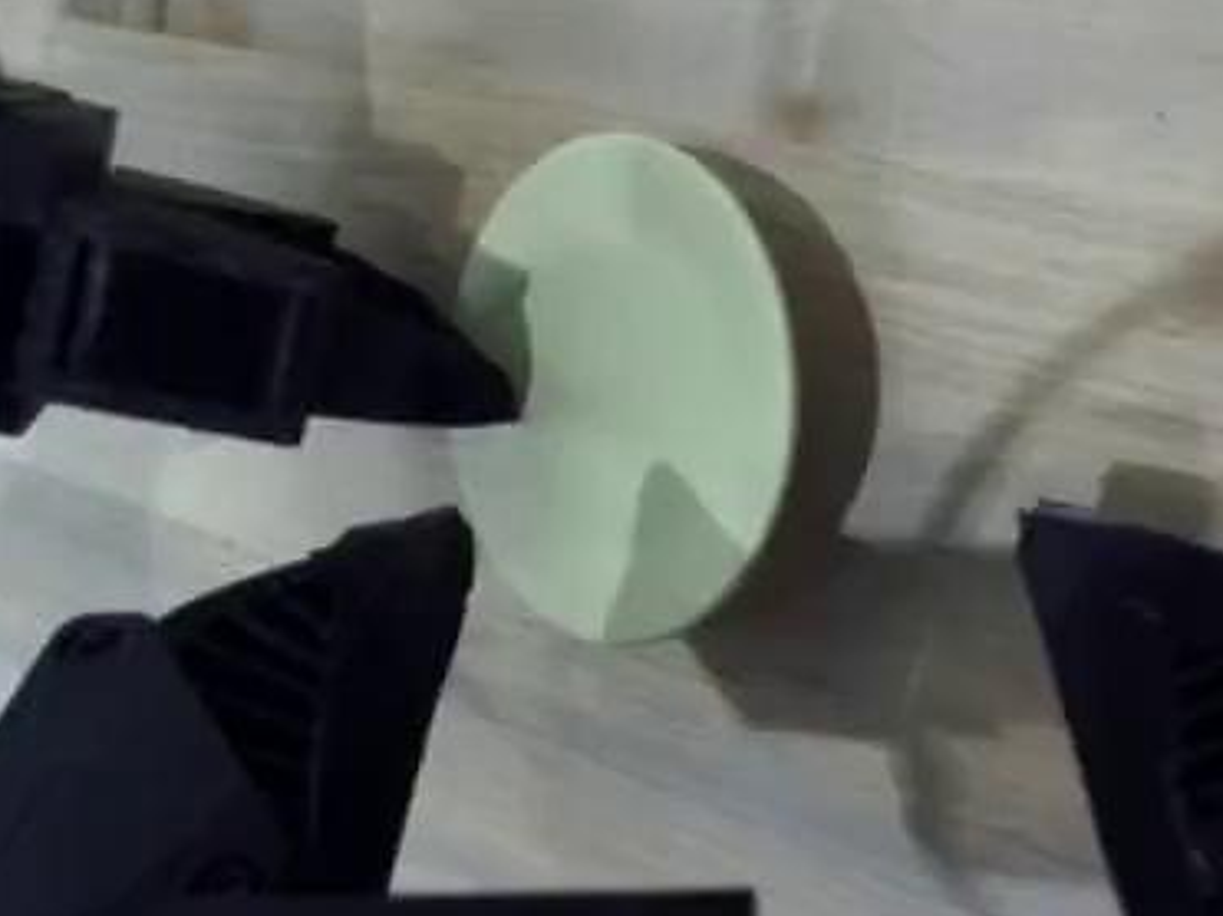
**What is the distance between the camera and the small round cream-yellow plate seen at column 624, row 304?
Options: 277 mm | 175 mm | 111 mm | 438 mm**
277 mm

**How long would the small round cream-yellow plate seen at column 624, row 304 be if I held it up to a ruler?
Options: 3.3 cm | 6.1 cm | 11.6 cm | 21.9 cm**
11.6 cm

